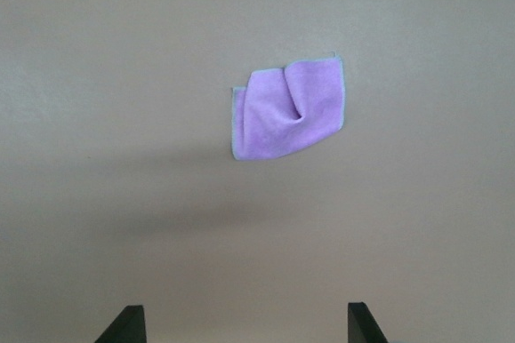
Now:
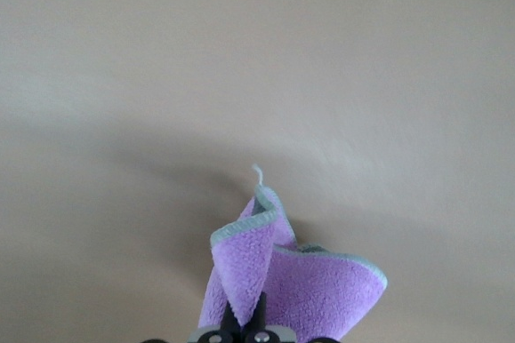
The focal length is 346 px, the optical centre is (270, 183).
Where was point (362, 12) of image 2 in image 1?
out of view
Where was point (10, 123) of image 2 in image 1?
[70, 50]
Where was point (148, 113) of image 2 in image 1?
[155, 8]
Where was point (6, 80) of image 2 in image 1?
[56, 21]
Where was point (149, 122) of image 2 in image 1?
[158, 14]
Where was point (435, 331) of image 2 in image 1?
[392, 89]
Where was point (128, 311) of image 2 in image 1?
[192, 148]
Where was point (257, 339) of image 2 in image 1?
on the gripper
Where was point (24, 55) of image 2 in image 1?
out of view
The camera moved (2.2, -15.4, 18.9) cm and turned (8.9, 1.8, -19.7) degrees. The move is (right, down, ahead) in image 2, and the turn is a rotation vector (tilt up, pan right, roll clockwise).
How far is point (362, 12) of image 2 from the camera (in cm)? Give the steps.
In image 1: out of view, so can't triangulate
Depth: about 33.7 cm
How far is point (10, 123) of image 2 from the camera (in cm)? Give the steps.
In image 1: (70, 50)
Lens distortion: small
Without the rotation = (70, 50) rotated by (-8.9, -1.8, 19.7) degrees = (113, 48)
Parallax in x = 113 - 10 = 103 px
Pixels from centre = 113 - 270 = -157 px
Depth = (focal length * move right - pixels from centre * move ahead) / parallax = (346 * 2.2 - (-157) * 18.9) / 103 = (761.2 - (-2967.3)) / 103 = 3728.5 / 103 = 36.2 cm
